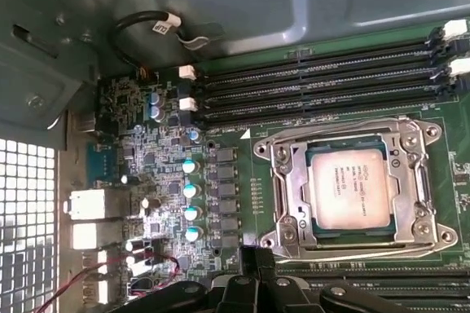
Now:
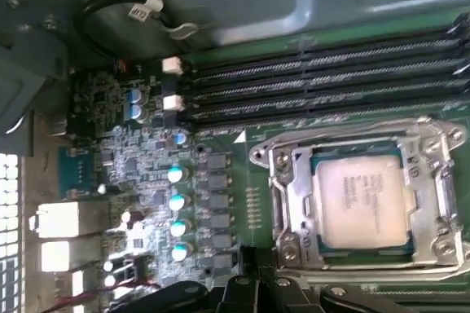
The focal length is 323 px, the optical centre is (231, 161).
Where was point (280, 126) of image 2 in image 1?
[280, 125]
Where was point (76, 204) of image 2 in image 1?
[102, 191]
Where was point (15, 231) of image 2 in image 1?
[52, 213]
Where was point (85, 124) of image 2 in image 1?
[109, 123]
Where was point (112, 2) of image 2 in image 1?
[140, 19]
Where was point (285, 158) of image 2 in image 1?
[284, 152]
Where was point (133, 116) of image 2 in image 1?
[152, 115]
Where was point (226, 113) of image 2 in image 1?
[234, 113]
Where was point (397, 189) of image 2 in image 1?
[381, 178]
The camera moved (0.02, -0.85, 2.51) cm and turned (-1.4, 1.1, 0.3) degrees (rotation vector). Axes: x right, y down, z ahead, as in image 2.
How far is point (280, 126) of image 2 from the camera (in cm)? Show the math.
In image 1: (280, 125)
Lens distortion: small
With the camera's turn undone = (280, 125) rotated by (1.4, -1.1, -0.3) degrees = (274, 117)
Shift in y = 117 - 126 = -9 px, too small to triangulate
Estimated depth ≈ 16.9 cm
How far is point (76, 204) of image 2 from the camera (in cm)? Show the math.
In image 1: (102, 191)
Lens distortion: small
With the camera's turn undone = (102, 191) rotated by (1.4, -1.1, -0.3) degrees = (95, 184)
Shift in y = 184 - 204 = -20 px
Pixels from centre = 184 - 161 = 23 px
Depth = (focal length * move down - pixels from centre * move ahead) / shift = (323 * (-0.85) - 23 * 2.51) / (-20) = (-274.55 - 57.73) / (-20) = -332.28 / (-20) = 16.6 cm
